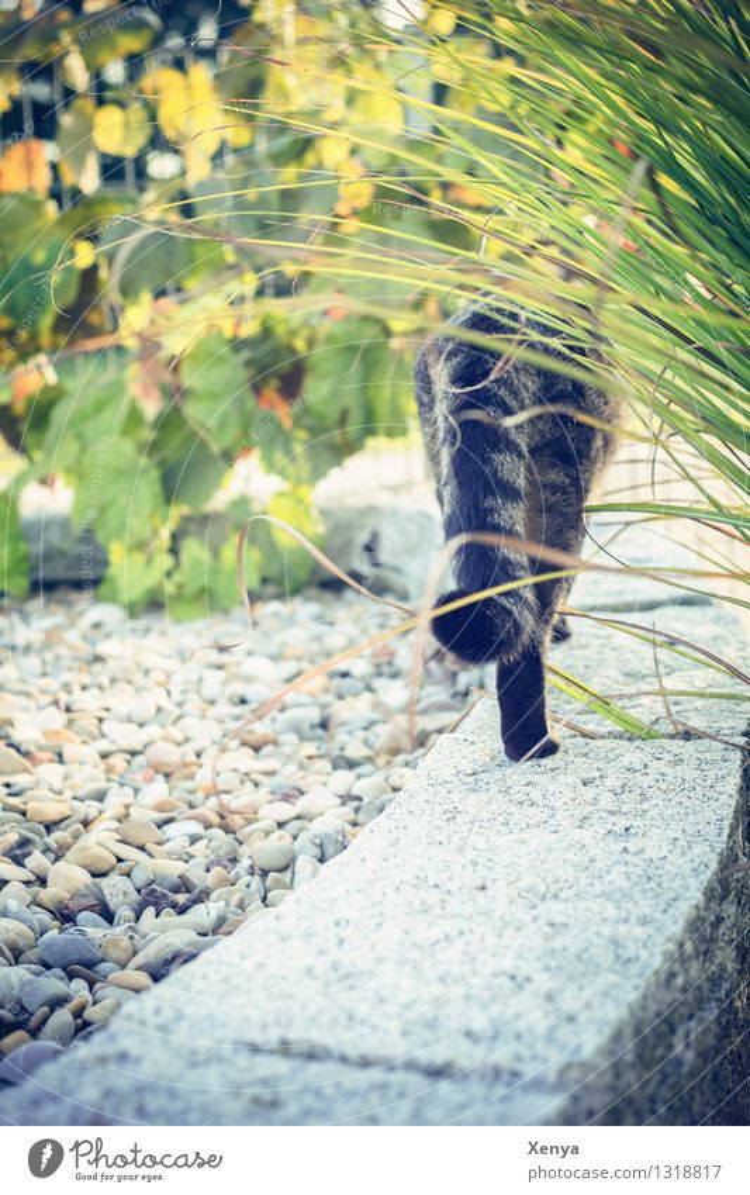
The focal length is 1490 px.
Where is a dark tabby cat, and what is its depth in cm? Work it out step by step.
Location: (510, 498)
Endpoints: (497, 308), (518, 756)
Size in pixels = sqrt((518 - 497)**2 + (756 - 308)**2) = 448 px
Physical size ~ 29.8 cm
Depth = focal length * physical size / size in pixels = 1490 * 29.8 / 448 = 99.1 cm
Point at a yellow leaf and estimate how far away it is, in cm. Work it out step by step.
Location: (190, 114)
Endpoints: (173, 68), (207, 176)
Size in pixels = sqrt((207 - 173)**2 + (176 - 68)**2) = 113 px
Physical size ~ 10.9 cm
Depth = focal length * physical size / size in pixels = 1490 * 10.9 / 113 = 143.7 cm
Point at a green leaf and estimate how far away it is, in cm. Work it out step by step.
Location: (217, 390)
Endpoints: (203, 337), (232, 449)
Size in pixels = sqrt((232 - 203)**2 + (449 - 337)**2) = 116 px
Physical size ~ 12.5 cm
Depth = focal length * physical size / size in pixels = 1490 * 12.5 / 116 = 160.6 cm
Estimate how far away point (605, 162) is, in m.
0.963
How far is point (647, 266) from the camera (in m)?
0.968
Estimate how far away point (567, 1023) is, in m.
0.779
